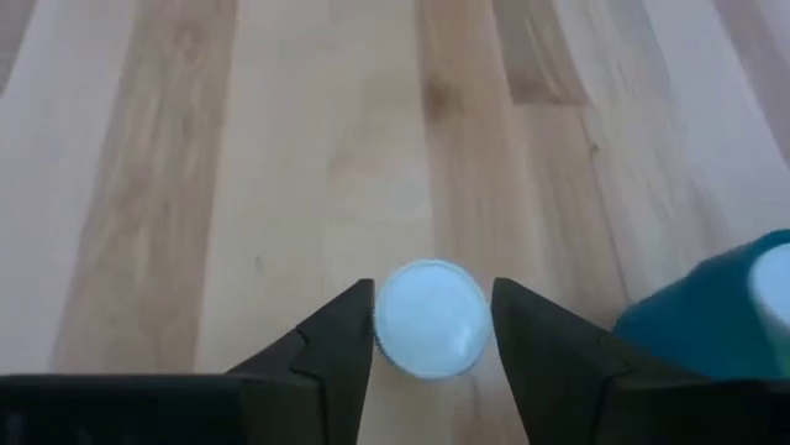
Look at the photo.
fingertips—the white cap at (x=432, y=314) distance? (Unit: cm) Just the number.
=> 1.3
